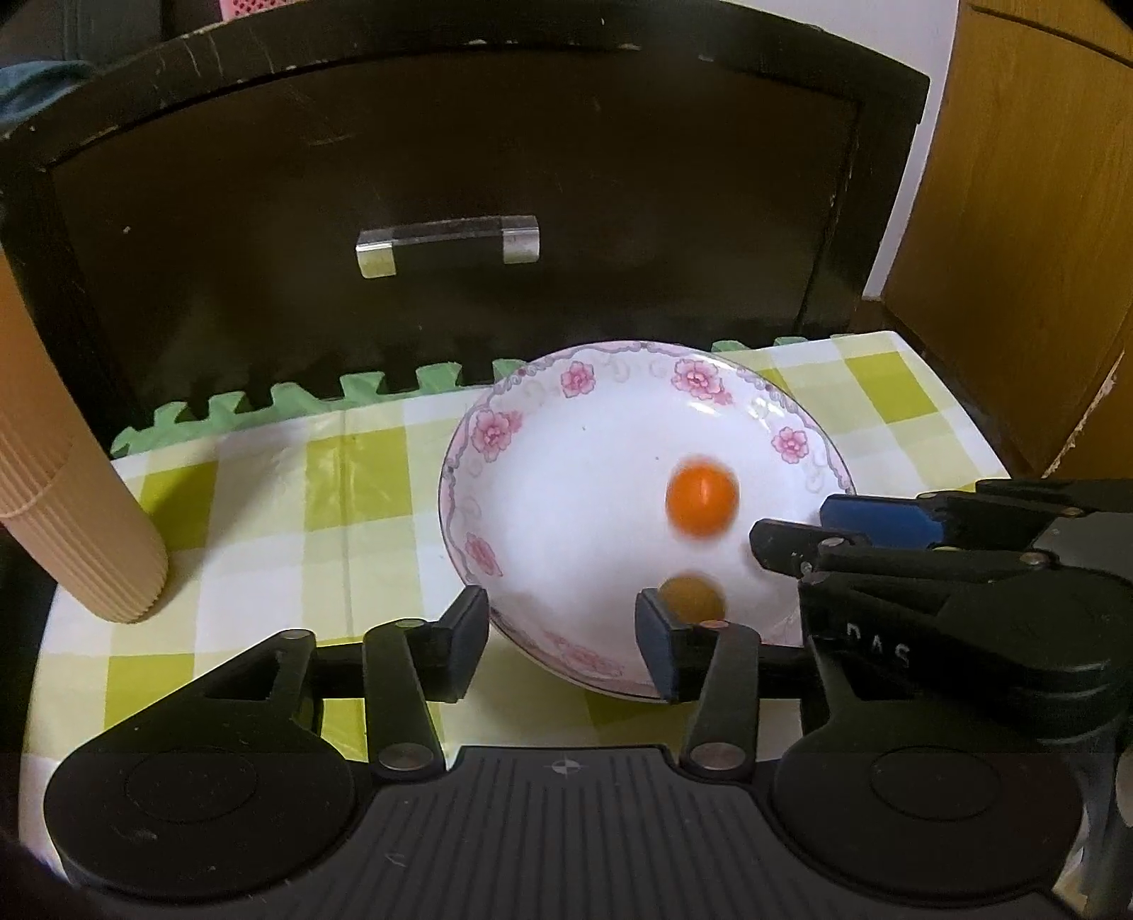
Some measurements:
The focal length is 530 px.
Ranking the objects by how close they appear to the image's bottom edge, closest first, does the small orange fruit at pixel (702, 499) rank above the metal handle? yes
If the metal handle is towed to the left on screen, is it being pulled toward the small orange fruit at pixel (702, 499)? no
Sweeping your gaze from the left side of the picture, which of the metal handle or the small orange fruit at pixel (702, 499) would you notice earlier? the metal handle
